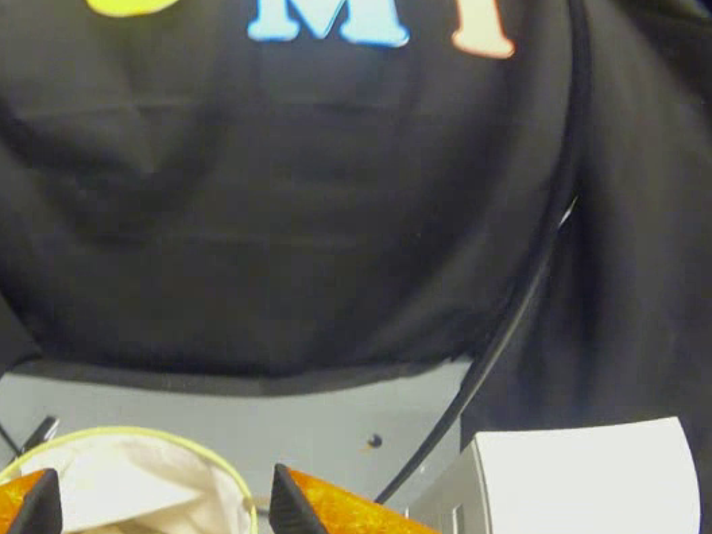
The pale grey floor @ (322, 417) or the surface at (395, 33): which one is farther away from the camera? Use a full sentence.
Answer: Out of the pale grey floor @ (322, 417) and the surface at (395, 33), the one further from the camera is the pale grey floor @ (322, 417).
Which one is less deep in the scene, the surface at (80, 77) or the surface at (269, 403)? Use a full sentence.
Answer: Out of the surface at (80, 77) and the surface at (269, 403), closest to the camera is the surface at (80, 77).
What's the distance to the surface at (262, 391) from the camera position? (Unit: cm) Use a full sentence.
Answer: The photo places the surface at (262, 391) at a depth of 111.6 cm.
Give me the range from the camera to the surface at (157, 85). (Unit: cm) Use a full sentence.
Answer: The surface at (157, 85) has a depth from the camera of 78.8 cm.
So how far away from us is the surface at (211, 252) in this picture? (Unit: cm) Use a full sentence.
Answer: The distance between the camera and the surface at (211, 252) comes out to 98.5 cm.
